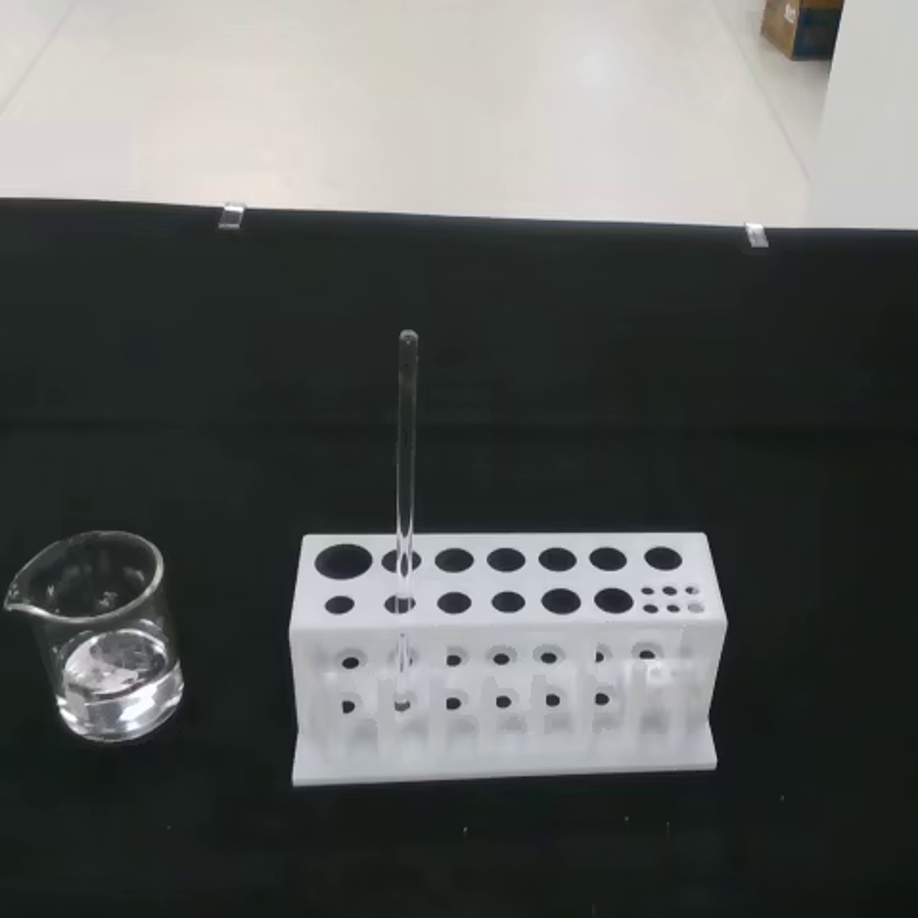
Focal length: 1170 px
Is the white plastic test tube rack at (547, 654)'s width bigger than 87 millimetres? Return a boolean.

true

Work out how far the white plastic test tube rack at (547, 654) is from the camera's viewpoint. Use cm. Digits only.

65.1

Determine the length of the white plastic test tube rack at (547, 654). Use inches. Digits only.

8.9

